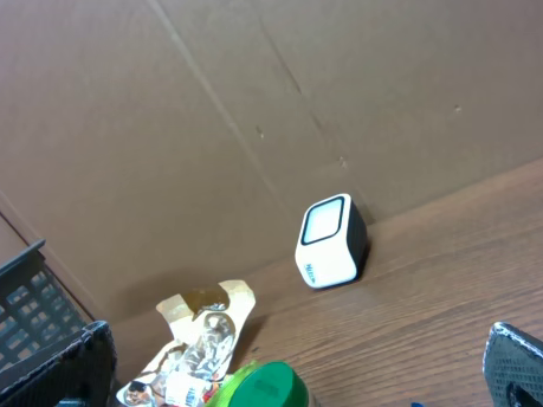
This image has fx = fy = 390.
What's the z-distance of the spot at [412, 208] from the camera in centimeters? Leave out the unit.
62

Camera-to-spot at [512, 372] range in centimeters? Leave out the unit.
8

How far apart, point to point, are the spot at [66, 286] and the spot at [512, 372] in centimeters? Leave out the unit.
115

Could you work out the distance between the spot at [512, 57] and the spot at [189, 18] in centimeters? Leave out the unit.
48

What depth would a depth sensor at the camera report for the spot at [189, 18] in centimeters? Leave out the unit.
61

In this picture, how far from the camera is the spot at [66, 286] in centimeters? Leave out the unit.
105

